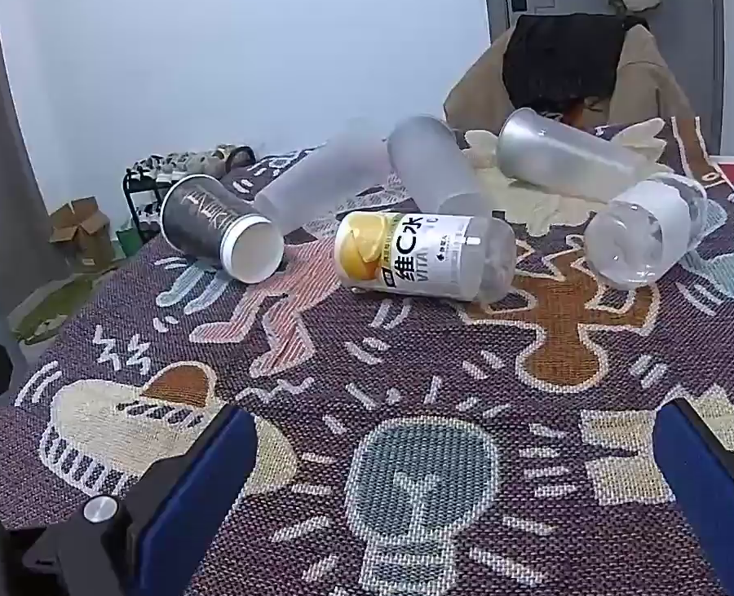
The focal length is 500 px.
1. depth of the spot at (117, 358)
Estimated at 40 centimeters.
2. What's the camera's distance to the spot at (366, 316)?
39 centimeters or so.
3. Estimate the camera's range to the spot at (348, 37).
173 centimeters.
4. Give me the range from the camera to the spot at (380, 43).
Approximately 172 centimeters.
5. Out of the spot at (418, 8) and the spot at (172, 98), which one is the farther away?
The spot at (172, 98), I'd say.
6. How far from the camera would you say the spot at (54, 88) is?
Roughly 214 centimeters.
